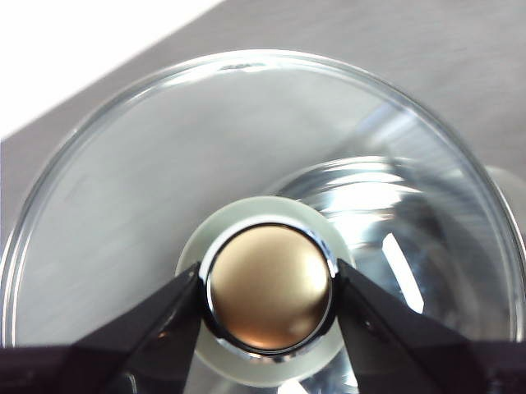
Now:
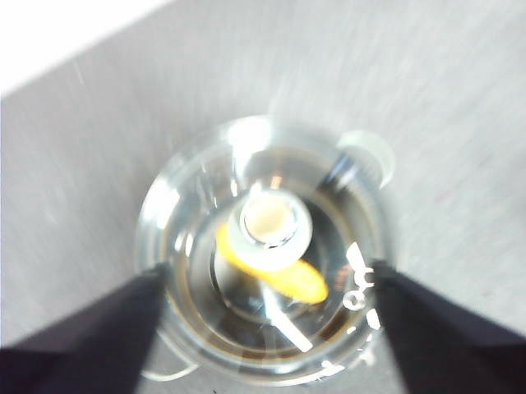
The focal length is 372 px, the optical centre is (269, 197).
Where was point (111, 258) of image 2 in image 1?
hidden
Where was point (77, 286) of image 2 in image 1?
hidden
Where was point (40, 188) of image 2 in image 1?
[100, 221]
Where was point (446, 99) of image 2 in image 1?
out of view
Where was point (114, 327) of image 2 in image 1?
on the gripper
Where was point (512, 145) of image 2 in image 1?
out of view
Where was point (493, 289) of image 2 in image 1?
out of view
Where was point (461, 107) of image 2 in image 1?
out of view
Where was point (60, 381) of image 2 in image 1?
on the gripper
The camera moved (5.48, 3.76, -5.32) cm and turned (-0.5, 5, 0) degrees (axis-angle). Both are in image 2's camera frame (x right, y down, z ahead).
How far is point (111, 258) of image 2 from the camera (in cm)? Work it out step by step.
In image 1: hidden, so can't triangulate
Depth ≈ 47.2 cm
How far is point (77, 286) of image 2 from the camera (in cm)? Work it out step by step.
In image 1: hidden, so can't triangulate
Depth ≈ 46.0 cm
